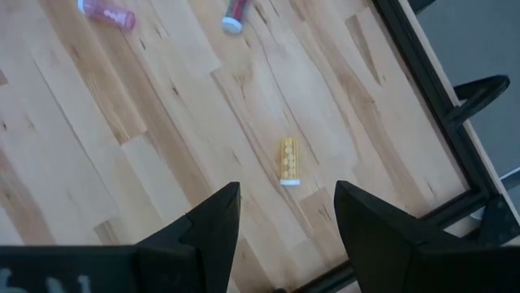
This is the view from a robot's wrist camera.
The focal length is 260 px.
If we only count the gripper's forward direction, how far is the pink bottle near (125,19) from the fingertips in cm?
28.4 cm
to point at the small bottle near (231,20) how must the gripper move in left right and up down
(in cm)
Left: 5.2 cm and up: 9.0 cm
What left-right shift would put the TCP in line with the pink bottle near (125,19) in cm?
Left: 19.4 cm
if the hand moves 10 cm straight ahead, does it still fall short of the small bottle near (231,20)
(yes/no)
Yes
